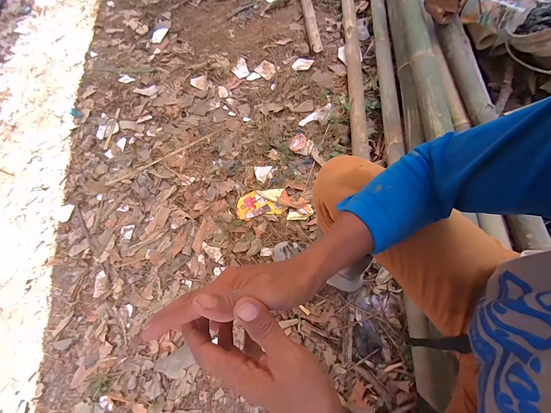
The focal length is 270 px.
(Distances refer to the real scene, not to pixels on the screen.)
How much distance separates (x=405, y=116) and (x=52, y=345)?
1.253 meters

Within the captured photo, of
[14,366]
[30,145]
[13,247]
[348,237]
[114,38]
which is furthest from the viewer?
[114,38]

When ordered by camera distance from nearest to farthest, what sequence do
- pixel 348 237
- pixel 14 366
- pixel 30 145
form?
pixel 348 237
pixel 14 366
pixel 30 145

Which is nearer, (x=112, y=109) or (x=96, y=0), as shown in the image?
(x=112, y=109)

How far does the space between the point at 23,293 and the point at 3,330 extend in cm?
10.4

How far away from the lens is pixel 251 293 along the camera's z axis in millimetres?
225

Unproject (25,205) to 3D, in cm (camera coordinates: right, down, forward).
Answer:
(-88.9, -0.3, 94.6)

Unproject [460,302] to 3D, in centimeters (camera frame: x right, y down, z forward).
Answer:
(28.1, 14.6, 40.4)

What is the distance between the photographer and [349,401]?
2.174ft

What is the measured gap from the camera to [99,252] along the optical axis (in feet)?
2.833

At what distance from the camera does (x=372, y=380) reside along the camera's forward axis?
67.3cm

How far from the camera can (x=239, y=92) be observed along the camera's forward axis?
1116 millimetres

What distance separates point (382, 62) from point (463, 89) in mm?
332

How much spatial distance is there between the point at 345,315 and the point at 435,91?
26.98 inches

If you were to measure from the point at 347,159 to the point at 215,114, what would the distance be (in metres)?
0.811

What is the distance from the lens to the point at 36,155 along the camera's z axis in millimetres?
1027

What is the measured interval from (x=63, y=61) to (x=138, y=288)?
1169 mm

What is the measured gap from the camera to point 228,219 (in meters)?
0.906

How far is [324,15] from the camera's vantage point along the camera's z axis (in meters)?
1.232

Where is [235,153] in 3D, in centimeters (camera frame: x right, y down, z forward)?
(-15.2, -20.2, 100.6)

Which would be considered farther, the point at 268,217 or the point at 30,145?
the point at 30,145

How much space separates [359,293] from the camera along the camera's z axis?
763 mm

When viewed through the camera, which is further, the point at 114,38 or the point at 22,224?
the point at 114,38
